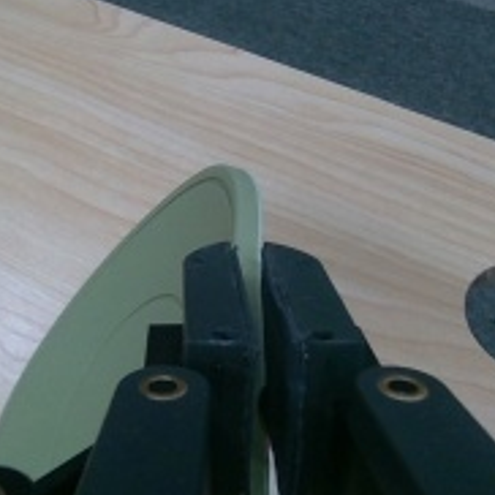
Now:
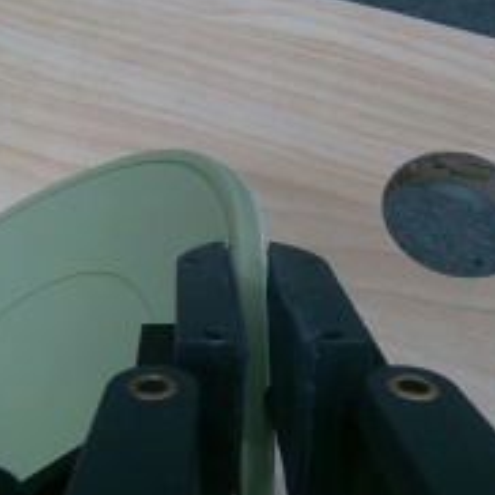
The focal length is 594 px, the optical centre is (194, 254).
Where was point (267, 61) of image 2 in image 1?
[364, 168]
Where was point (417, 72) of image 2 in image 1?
[493, 189]
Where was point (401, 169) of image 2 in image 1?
[480, 276]
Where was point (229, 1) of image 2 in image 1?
[330, 109]
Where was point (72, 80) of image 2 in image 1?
[195, 170]
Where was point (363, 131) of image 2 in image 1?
[447, 239]
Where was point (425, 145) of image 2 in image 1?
out of view
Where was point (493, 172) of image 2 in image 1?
out of view
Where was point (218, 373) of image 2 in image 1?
on the gripper
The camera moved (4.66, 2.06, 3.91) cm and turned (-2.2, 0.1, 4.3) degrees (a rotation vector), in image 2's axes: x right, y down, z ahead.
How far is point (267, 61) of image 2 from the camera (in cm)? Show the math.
In image 1: (364, 168)
Lens distortion: small
Corrected for the turn = (364, 168) rotated by (2.2, -0.1, -4.3) degrees = (356, 132)
Shift in x = 356 - 267 = 89 px
Pixels from centre = 356 - 194 = 162 px
Depth = (focal length * move right - pixels from centre * move ahead) / shift = (594 * 4.66 - 162 * 3.91) / 89 = (2768.04 - 633.42) / 89 = 2134.62 / 89 = 24.0 cm
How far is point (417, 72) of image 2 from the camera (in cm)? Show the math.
In image 1: (493, 189)
Lens distortion: small
Corrected for the turn = (493, 189) rotated by (2.2, -0.1, -4.3) degrees = (487, 144)
Shift in y = 144 - 72 = 72 px
Pixels from centre = 144 - 254 = -110 px
Depth = (focal length * move down - pixels from centre * move ahead) / shift = (594 * 2.06 - (-110) * 3.91) / 72 = (1223.64 - (-430.1)) / 72 = 1653.74 / 72 = 23.0 cm
